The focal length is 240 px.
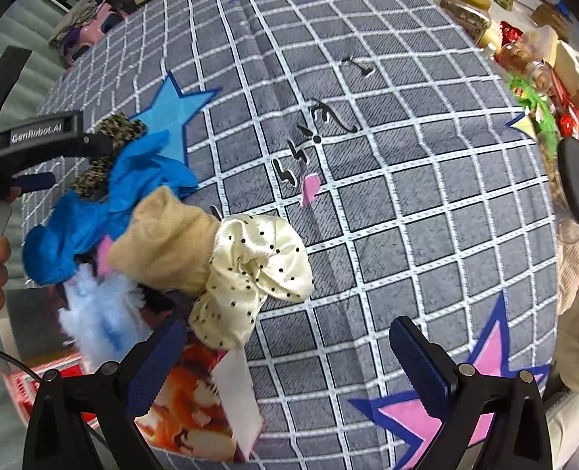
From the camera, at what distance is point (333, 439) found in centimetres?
15.9

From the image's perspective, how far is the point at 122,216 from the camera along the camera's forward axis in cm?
13.9

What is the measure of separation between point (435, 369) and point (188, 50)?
35.2 centimetres

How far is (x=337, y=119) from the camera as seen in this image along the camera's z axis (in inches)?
7.13

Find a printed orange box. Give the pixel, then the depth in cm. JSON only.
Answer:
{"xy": [189, 403], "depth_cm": 12.1}

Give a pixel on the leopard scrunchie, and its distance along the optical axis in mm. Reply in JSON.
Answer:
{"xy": [114, 134], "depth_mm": 184}

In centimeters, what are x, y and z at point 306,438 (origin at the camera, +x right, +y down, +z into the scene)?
(1.6, 18.1, 16.3)

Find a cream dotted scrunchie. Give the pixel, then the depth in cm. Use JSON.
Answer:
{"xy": [252, 269], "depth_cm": 14.6}

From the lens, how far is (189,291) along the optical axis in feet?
0.51

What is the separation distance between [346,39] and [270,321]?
0.28 metres

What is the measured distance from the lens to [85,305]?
0.409 feet

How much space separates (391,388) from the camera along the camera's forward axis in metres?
0.16

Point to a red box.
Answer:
(24, 389)

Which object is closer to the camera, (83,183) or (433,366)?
(433,366)

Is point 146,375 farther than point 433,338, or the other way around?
point 433,338

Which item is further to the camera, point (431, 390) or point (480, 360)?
point (480, 360)

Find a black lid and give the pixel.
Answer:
(578, 181)

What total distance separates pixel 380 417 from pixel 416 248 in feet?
0.48

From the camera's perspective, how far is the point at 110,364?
0.06m

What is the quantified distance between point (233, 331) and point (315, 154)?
0.453ft

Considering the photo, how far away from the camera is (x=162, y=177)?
0.474 ft

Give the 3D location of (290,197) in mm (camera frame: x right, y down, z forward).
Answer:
(1, -29, 185)

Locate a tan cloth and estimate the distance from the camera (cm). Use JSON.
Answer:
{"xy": [169, 241], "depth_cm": 12.9}
